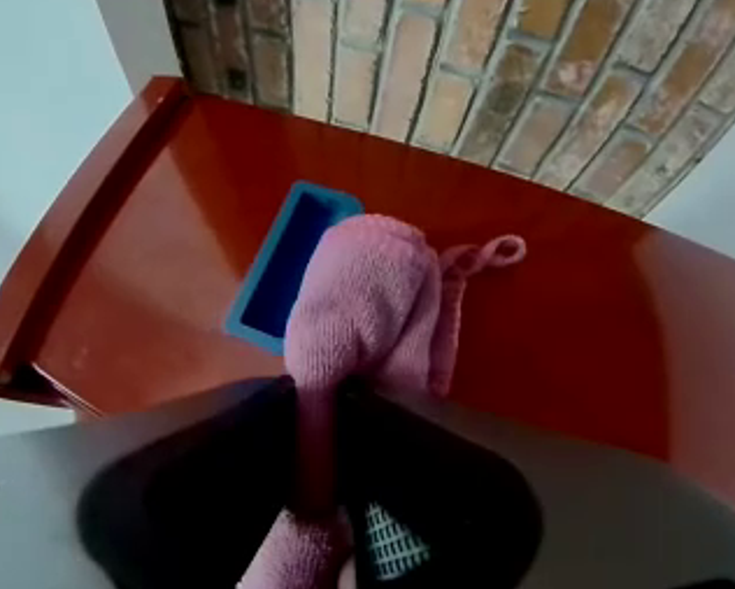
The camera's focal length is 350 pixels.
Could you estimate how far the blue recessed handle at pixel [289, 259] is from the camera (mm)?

about 147 millimeters

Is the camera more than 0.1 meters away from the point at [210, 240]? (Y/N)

Y

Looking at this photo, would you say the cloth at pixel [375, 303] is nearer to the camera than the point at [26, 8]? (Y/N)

Y

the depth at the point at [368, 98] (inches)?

about 15.9 inches

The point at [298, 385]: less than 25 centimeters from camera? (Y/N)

Y

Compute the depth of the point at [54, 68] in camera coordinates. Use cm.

about 27.0 centimeters

